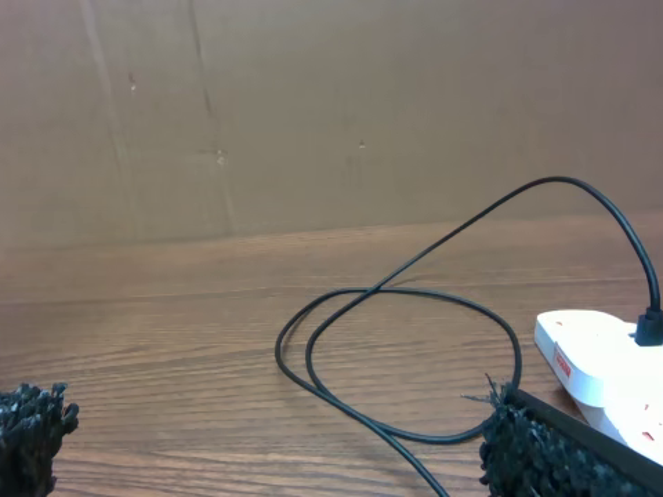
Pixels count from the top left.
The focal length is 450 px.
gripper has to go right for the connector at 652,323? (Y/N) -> Y
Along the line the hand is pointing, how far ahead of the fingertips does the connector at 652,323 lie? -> around 168 millimetres
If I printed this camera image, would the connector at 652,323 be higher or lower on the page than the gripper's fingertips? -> higher
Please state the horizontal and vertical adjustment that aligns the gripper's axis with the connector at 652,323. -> right 238 millimetres and down 92 millimetres
